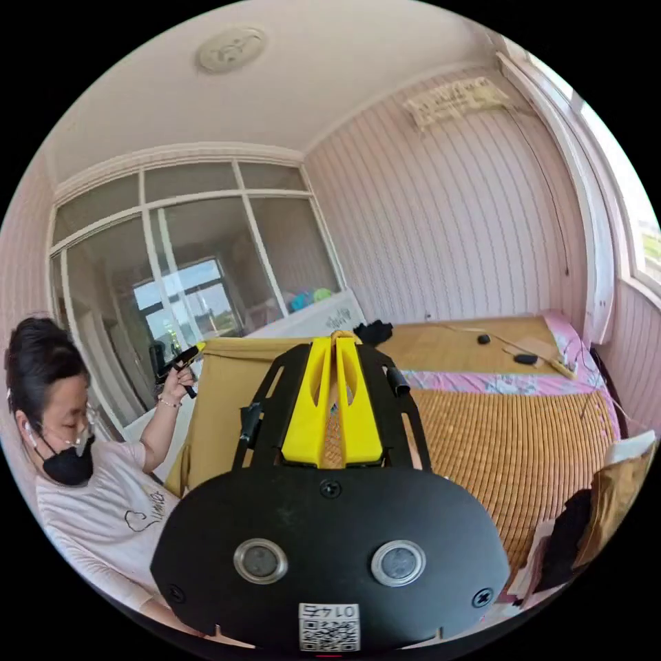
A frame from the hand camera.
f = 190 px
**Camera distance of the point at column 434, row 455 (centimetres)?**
72 centimetres

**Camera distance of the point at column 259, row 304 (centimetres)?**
199 centimetres

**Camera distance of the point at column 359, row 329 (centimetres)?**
246 centimetres

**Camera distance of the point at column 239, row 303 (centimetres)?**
185 centimetres

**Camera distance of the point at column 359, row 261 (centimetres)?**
244 centimetres

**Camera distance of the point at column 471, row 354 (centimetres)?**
129 centimetres

